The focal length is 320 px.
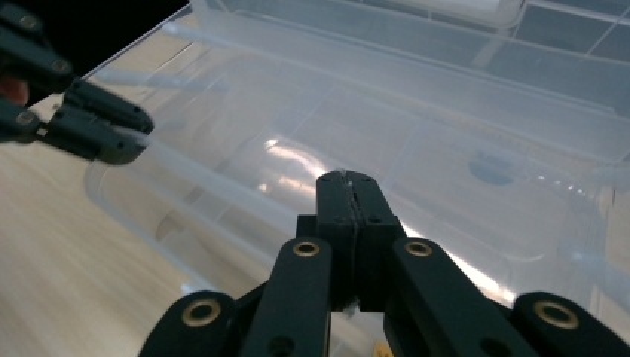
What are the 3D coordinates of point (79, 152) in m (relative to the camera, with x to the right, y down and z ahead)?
(-0.117, -0.013, 0.160)

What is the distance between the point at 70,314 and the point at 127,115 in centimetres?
20.8

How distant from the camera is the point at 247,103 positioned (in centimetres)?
42.6

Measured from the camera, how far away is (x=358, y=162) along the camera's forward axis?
14.05 inches

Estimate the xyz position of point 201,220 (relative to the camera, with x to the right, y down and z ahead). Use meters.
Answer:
(-0.113, 0.042, 0.324)

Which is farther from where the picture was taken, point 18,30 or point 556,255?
point 556,255

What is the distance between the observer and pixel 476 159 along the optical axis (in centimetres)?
34.8

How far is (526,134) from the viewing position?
352mm

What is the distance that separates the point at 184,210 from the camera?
13.06 inches

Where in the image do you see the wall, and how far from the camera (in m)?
(372,121), 0.392 m

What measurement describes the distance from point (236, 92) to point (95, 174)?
19.7 centimetres

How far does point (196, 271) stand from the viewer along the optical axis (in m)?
0.292

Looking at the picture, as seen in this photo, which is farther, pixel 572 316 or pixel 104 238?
pixel 104 238

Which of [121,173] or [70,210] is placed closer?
[70,210]

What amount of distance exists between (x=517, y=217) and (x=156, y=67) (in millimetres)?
514

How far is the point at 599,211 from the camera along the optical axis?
1.008 feet

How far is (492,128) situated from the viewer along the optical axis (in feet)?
1.196

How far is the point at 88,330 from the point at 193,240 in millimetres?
108
